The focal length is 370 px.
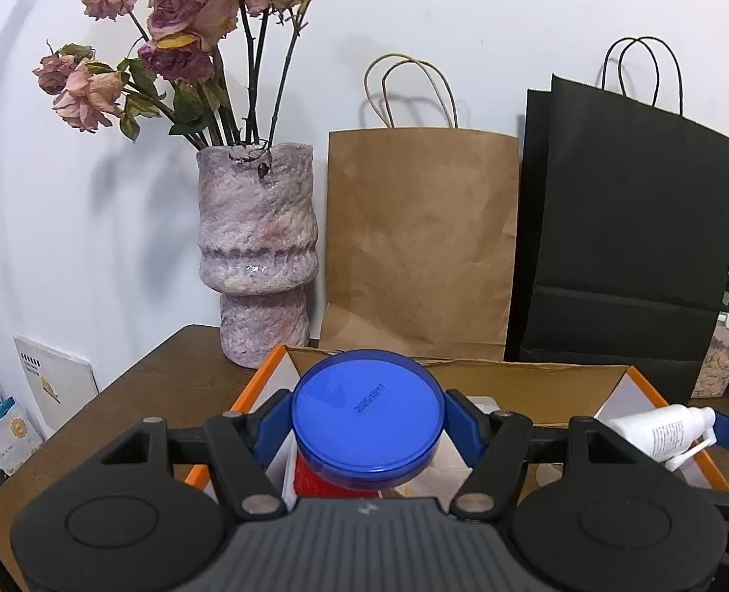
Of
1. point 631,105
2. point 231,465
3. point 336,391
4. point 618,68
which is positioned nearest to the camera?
point 231,465

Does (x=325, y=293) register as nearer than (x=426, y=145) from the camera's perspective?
No

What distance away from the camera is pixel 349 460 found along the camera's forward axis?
0.396ft

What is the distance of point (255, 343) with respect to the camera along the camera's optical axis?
0.390 meters

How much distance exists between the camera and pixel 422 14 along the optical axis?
1.121 feet

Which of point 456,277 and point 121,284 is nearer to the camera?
point 456,277

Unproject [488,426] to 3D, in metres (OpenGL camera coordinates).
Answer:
(0.038, -0.040, -0.103)

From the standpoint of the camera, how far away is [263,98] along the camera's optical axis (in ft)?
1.343

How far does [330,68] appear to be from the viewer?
0.385 meters

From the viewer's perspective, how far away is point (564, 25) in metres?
0.309

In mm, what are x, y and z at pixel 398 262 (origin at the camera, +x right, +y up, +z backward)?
(35, 35, -380)

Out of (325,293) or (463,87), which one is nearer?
(463,87)

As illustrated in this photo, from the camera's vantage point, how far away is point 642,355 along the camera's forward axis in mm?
310

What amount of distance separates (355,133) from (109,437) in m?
0.403

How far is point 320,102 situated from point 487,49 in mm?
214

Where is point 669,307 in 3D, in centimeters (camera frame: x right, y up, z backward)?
(32.4, -0.9, -28.8)

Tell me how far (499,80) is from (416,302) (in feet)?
0.928

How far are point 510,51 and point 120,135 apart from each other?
585 mm

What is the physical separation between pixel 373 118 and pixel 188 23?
0.248 metres

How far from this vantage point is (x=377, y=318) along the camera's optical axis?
15.93 inches

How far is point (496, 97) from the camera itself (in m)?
0.364

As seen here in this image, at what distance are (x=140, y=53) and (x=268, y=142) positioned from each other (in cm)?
15.4

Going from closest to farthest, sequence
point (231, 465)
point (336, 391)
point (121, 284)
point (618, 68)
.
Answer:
point (231, 465) → point (336, 391) → point (618, 68) → point (121, 284)
